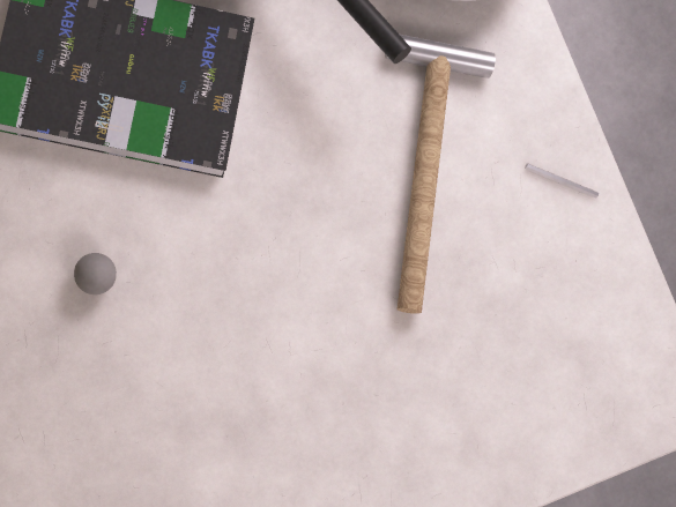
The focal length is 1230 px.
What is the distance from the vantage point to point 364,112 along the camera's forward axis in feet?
4.114

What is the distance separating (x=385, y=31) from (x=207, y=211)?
0.246m

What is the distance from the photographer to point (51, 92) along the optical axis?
3.832 ft

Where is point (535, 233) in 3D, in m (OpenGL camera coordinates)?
(0.202, 0.020, -1.264)

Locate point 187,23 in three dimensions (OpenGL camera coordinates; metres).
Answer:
(-0.148, 0.227, -1.208)

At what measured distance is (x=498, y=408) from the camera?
48.04 inches

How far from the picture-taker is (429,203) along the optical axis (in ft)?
4.009

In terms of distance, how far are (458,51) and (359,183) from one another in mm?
170

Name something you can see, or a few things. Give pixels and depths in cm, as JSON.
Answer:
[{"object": "hammer", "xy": [430, 153], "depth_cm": 123.2}, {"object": "book", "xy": [119, 73], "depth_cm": 118.5}, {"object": "ball", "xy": [95, 274], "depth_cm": 113.0}]

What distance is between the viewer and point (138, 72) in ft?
3.899

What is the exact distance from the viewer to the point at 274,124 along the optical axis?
1.233m

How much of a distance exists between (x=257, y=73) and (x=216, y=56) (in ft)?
0.170

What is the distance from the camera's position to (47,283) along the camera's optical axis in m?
1.159

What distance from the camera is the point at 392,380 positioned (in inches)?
47.44

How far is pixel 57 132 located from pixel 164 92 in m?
0.111
